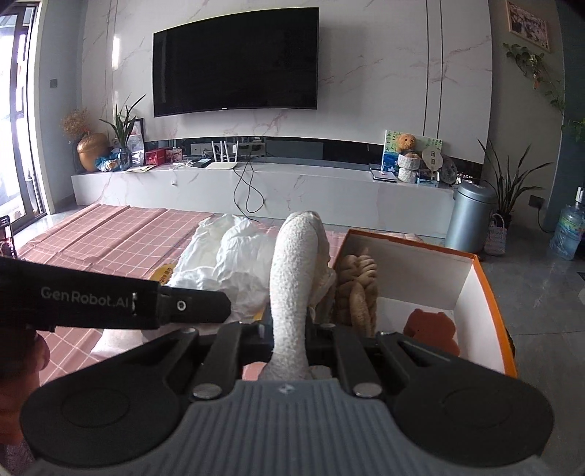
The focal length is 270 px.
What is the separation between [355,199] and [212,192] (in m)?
0.897

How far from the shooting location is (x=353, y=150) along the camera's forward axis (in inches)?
65.04

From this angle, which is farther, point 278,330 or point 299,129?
point 299,129

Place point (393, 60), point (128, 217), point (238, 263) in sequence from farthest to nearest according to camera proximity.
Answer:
point (393, 60) → point (128, 217) → point (238, 263)

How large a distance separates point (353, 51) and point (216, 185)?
1.213 metres

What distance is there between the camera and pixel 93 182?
73.85 inches

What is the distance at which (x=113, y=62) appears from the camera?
1537 mm

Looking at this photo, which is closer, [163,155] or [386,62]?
[386,62]

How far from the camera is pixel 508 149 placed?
1.325m

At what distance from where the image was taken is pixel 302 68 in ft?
4.401

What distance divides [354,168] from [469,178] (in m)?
0.781

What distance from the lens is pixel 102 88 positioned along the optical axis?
1.669 metres

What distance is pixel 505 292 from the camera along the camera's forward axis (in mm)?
1035

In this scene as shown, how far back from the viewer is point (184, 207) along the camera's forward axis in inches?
70.87

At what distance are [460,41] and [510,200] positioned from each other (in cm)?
106.6

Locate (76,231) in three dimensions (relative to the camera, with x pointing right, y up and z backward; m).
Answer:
(-0.655, 0.049, -0.655)

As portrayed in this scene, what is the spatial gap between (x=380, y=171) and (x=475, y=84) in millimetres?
916

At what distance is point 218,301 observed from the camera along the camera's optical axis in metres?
0.140

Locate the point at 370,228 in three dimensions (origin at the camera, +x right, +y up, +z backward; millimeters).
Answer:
(490, 115, -1598)

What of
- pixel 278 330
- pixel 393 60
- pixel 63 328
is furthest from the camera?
pixel 393 60

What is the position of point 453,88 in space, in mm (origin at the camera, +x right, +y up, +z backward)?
(1019, 985, -1261)

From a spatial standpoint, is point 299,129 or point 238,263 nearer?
point 238,263

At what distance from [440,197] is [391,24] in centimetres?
111.5
